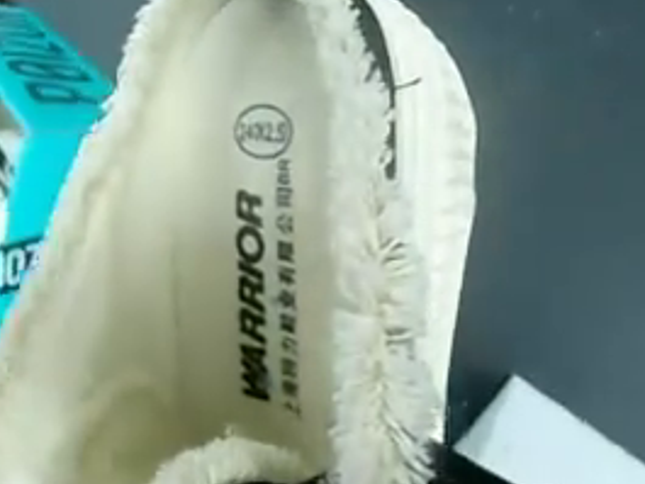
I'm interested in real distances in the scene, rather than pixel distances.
| Euclidean distance the spot at (621, 278) to the spot at (49, 44) | 0.628m. |
| the spot at (49, 44) camera depth | 0.520m. |
| point-to-point distance the spot at (546, 390)–the spot at (561, 122) | 0.190m. |
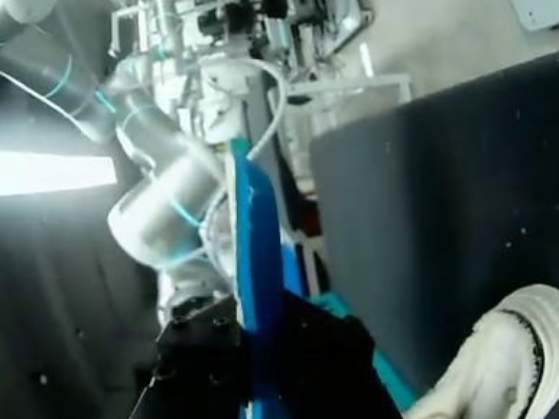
| Euclidean distance the spot at (390, 292) to the insole located at (254, 307) | 0.349m. |
| the insole located at (254, 307) camera depth | 0.089m. |
| point-to-point distance the spot at (213, 22)–the spot at (58, 360) | 4.305m. |
